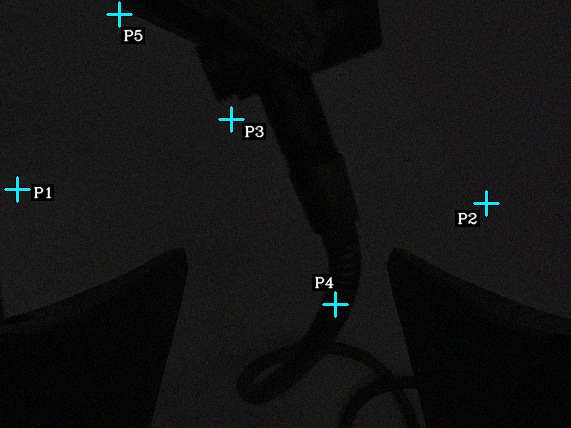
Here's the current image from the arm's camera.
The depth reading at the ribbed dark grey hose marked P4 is 5.2 in.
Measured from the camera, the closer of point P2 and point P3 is point P3.
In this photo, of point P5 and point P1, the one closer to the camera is point P1.
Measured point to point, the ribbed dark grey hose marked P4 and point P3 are 16.7 in apart.
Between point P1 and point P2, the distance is 27.0 in.
